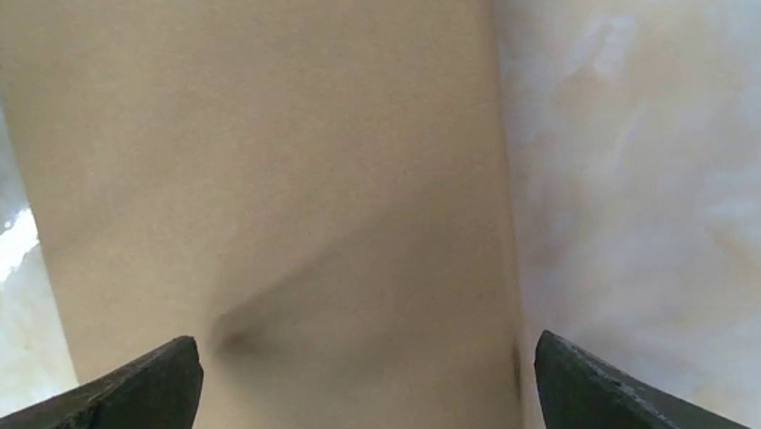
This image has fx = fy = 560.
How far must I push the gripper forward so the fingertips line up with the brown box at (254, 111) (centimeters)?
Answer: 3.9 centimeters more.
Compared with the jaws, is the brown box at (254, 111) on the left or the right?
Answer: That's left.
